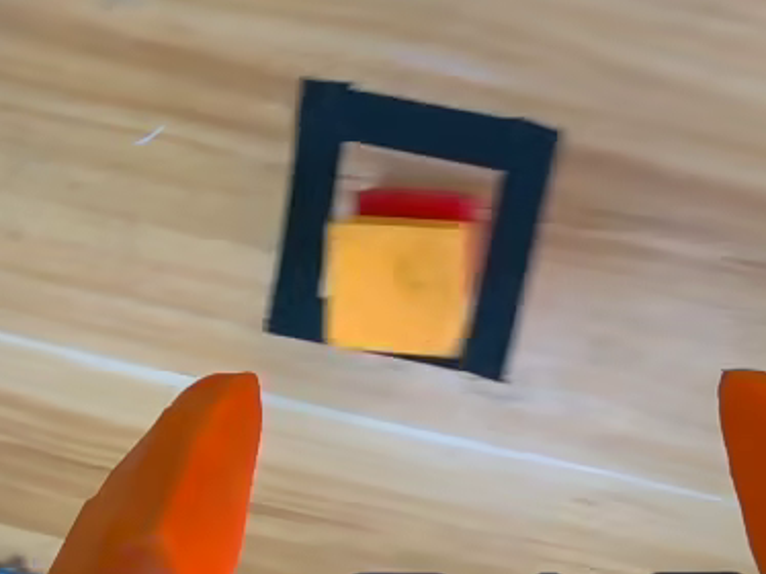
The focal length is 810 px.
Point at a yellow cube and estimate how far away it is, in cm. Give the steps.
Pixel: (398, 285)
Opposite edges: (324, 281), (469, 290)
Apparent span = √((469 − 324)² + (290 − 281)²) = 145 px
True span ≈ 4.5 cm
Depth = focal length × true span / apparent span = 810 × 4.5 / 145 = 25.1 cm
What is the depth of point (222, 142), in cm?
32.0
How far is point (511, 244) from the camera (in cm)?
31.8
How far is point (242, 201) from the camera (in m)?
0.325
